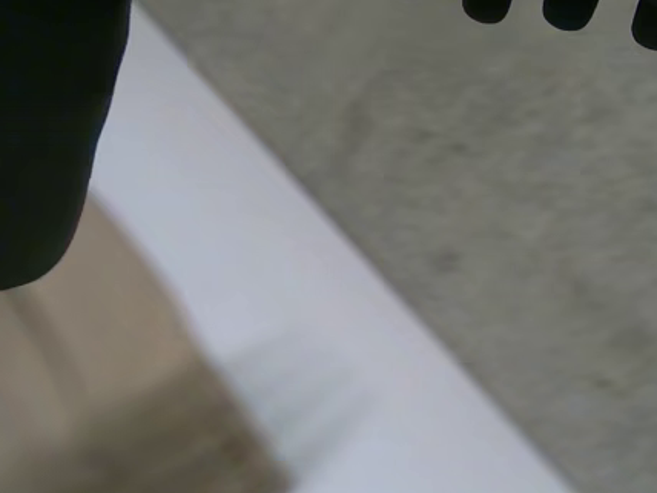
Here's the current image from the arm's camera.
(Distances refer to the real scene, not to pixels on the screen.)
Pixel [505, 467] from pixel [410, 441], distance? It comes to 13.5 centimeters.
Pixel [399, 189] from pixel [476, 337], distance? It comes to 18.2 centimeters.
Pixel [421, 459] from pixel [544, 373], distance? It comes to 20.6 centimeters.
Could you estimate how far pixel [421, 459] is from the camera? Depth: 49.0 centimeters.
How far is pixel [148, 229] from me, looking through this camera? The camera is 47.0 centimeters from pixel [148, 229].
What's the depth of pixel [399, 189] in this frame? I'd say 66.7 centimeters.
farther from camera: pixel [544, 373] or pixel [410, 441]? The more distant is pixel [544, 373].
